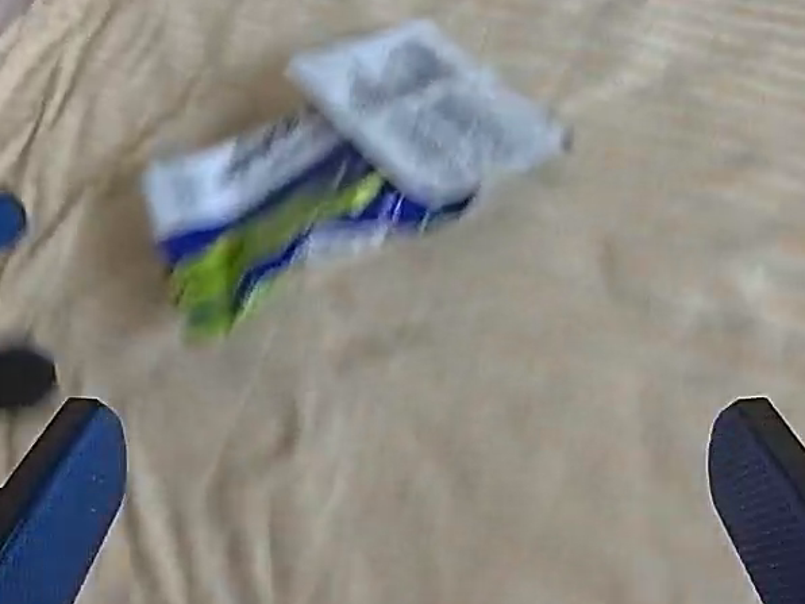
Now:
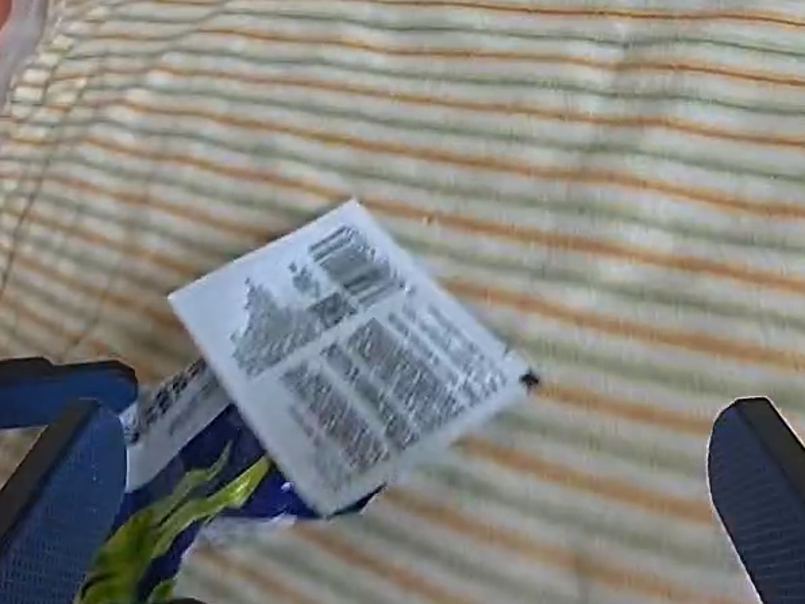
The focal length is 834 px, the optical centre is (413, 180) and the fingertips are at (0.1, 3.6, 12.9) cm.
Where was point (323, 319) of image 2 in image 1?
[409, 89]
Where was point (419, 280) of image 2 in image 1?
[480, 74]
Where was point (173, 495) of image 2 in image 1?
[275, 215]
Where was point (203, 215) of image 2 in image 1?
[283, 36]
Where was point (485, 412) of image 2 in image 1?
[529, 162]
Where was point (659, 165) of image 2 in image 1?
[656, 20]
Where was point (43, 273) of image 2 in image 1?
[115, 84]
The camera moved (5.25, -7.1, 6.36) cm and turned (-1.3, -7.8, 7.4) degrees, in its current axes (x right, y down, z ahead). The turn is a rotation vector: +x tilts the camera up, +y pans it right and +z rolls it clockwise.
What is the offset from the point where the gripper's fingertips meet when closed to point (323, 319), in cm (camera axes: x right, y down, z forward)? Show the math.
Match in image 1: (409, 89)
Lens distortion: small
With the camera's turn undone = (409, 89) rotated by (1.3, 7.8, -7.4) degrees = (510, 63)
Parallax in y = 63 - 319 = -256 px
Pixels from centre = 63 - 180 = -117 px
Depth = (focal length × move down - pixels from centre × move ahead) / parallax = (834 × (-7.1) - (-117) × 6.36) / (-256) = (-5921.4 - (-744.12)) / (-256) = -5177.28 / (-256) = 20.2 cm
Right of the camera = (x - centre x) × depth / focal length = (323 - 413) × 20.2 / 834 = -2.2 cm
Down from the camera = (y - centre y) × depth / focal length = (319 - 180) × 20.2 / 834 = 3.4 cm
Offset = (right, down, depth) - fingertips = (-2.2, 3.4, 20.2) - (0.1, 3.6, 12.9) = (-2.3, -0.2, 7.3) cm
Between the fingers? no
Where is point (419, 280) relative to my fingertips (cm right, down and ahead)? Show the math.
Match in image 1: (480, 74)
Lens distortion: small
With the camera's turn undone = (480, 74) rotated by (1.3, 7.8, -7.4) degrees = (580, 37)
Parallax in y = 37 - 280 = -243 px
Pixels from centre = 37 - 180 = -143 px
Depth = (focal length × move down - pixels from centre × move ahead) / parallax = (834 × (-7.1) - (-143) × 6.36) / (-243) = (-5921.4 - (-909.48)) / (-243) = -5011.92 / (-243) = 20.6 cm
Right of the camera = (x - centre x) × depth / focal length = (419 - 413) × 20.6 / 834 = 0.1 cm
Down from the camera = (y - centre y) × depth / focal length = (280 - 180) × 20.6 / 834 = 2.5 cm
Offset = (right, down, depth) - fingertips = (0.1, 2.5, 20.6) - (0.1, 3.6, 12.9) = (0.0, -1.1, 7.7) cm
Between the fingers? no
